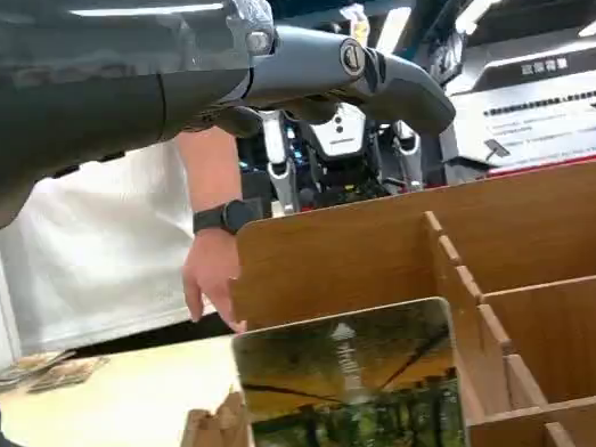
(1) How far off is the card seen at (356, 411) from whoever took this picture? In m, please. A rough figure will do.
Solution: 0.12 m.
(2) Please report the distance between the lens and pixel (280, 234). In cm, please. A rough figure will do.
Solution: 24 cm.
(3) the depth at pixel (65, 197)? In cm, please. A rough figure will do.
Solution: 66 cm.
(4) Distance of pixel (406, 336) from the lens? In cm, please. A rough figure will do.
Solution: 12 cm.
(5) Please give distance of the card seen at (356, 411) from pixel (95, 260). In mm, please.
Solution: 606 mm.
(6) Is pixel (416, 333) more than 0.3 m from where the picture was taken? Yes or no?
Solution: No.
